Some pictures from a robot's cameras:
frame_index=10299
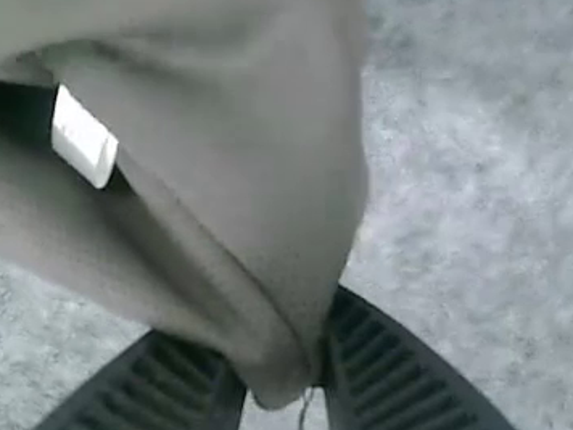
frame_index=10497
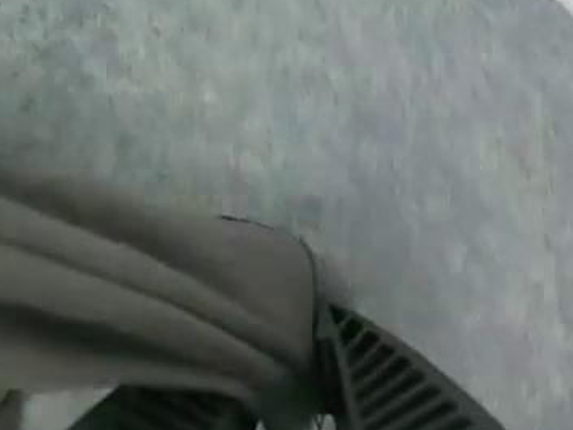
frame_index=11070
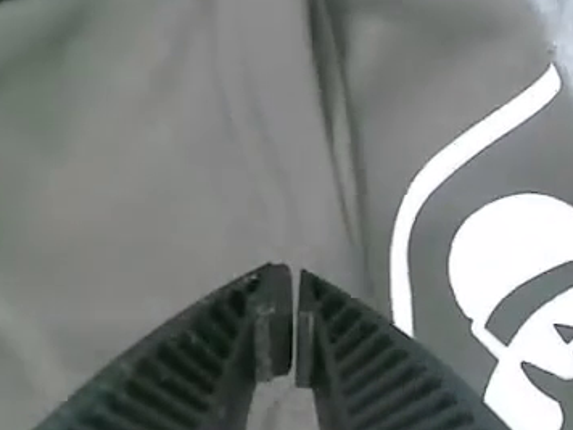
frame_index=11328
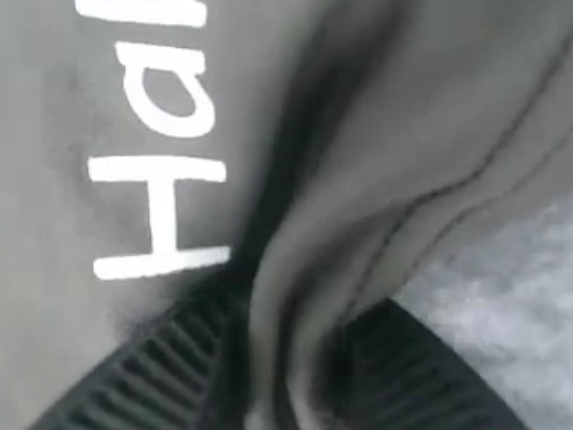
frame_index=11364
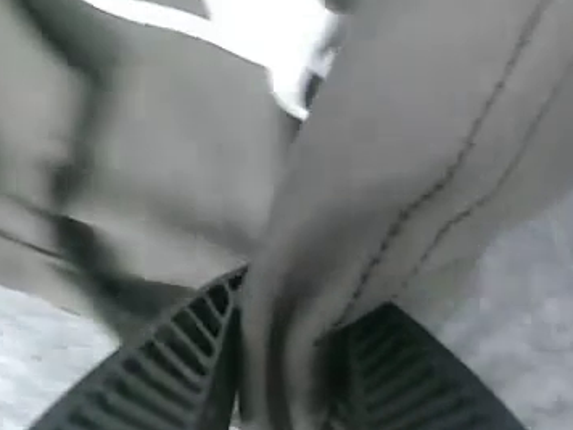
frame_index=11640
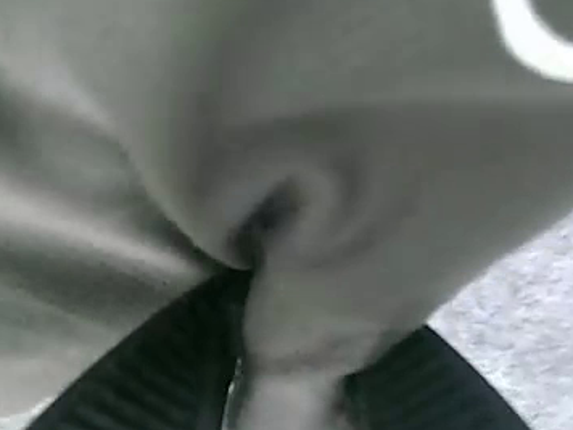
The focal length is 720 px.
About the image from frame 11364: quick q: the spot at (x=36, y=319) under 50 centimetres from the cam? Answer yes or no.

Yes.

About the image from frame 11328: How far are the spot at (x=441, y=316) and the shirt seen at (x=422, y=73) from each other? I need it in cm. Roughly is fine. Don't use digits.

Four centimetres.

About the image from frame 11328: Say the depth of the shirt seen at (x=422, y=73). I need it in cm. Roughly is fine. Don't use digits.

Ten centimetres.

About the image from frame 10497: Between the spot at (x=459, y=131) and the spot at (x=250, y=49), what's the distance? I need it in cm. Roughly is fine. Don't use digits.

Eleven centimetres.

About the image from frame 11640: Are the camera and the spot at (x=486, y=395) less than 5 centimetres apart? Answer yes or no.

No.

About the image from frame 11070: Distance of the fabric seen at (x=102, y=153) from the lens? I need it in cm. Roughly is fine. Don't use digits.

Fifteen centimetres.

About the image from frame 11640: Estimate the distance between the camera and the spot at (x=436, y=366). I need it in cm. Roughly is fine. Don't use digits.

Ten centimetres.

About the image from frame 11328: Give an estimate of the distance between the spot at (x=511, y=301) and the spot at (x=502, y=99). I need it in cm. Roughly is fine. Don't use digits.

Four centimetres.

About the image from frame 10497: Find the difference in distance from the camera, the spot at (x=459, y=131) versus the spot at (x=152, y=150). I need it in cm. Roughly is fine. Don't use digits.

Seven centimetres.

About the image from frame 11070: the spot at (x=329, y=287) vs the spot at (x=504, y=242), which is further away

The spot at (x=504, y=242).

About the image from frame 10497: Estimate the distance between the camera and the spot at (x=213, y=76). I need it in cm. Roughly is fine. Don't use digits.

Twenty-nine centimetres.

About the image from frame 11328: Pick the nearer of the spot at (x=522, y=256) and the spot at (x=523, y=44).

The spot at (x=523, y=44).

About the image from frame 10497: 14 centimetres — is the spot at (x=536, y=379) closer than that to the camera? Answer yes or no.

No.

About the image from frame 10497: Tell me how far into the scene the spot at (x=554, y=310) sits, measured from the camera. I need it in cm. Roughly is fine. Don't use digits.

Thirty-six centimetres.

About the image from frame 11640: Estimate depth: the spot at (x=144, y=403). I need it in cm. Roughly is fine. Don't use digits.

Ten centimetres.

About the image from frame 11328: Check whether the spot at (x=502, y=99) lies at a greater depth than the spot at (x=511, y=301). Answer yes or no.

No.

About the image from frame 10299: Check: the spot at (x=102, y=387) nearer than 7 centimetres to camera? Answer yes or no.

No.

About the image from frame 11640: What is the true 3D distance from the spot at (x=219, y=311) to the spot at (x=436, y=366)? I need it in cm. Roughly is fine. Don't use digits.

Four centimetres.

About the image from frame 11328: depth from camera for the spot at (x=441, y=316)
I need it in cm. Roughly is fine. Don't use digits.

Twelve centimetres.

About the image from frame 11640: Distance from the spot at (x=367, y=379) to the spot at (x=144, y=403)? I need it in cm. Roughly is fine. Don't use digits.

Three centimetres.

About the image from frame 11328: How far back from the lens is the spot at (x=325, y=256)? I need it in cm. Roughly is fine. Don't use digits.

Eleven centimetres.

